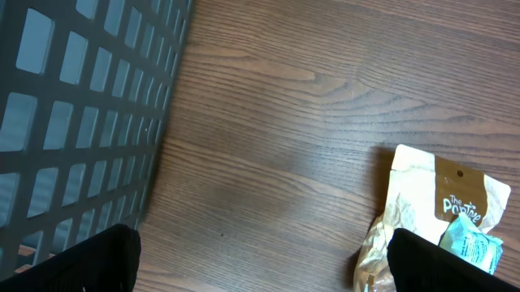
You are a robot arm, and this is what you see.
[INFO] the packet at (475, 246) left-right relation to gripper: right
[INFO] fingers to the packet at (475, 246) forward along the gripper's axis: 10.3 cm
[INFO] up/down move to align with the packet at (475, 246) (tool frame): down 11.4 cm
